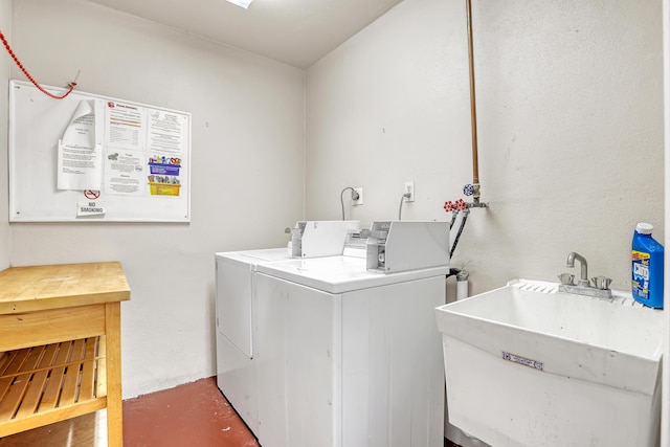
Operator: What's the overall length of the white notice board near (95,158)? Answer in metres.
Robot: 1.15 meters
Operator: the depth at the white notice board near (95,158)? Answer in metres.
Robot: 2.31 meters
